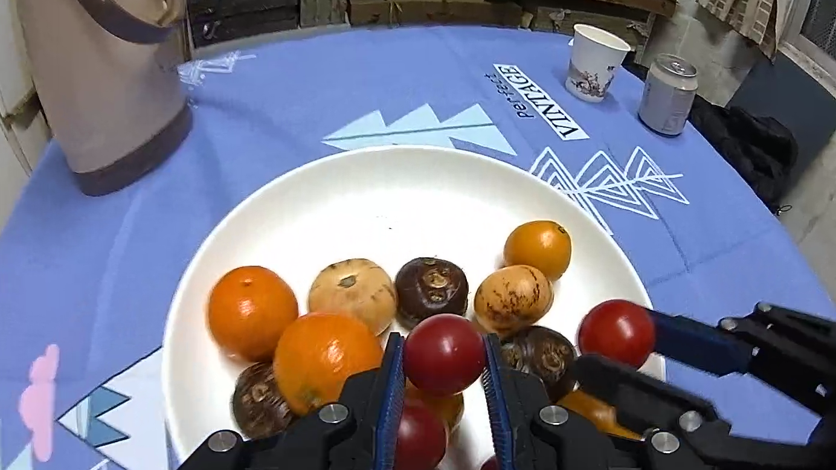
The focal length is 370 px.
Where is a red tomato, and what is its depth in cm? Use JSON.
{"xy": [443, 356], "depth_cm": 10.7}
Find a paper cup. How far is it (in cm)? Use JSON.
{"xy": [596, 61], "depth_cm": 37.0}
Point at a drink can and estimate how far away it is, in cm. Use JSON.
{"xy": [668, 94], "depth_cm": 34.5}
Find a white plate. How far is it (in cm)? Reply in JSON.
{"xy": [383, 164], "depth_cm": 24.3}
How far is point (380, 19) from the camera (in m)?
1.085
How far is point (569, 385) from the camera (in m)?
0.162
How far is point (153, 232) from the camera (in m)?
0.223
